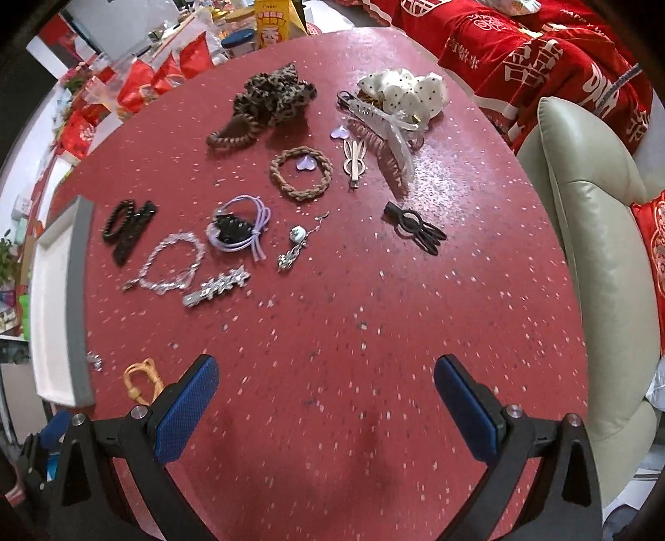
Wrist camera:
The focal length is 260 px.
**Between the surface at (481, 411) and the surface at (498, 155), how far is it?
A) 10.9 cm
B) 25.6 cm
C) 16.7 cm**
B) 25.6 cm

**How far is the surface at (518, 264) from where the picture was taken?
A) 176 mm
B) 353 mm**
A) 176 mm

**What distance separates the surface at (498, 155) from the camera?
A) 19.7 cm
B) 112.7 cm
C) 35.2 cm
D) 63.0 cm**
A) 19.7 cm

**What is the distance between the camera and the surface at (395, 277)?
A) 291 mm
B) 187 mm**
B) 187 mm

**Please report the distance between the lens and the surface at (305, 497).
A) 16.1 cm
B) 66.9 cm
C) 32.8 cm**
A) 16.1 cm

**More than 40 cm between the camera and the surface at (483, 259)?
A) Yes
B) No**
B) No

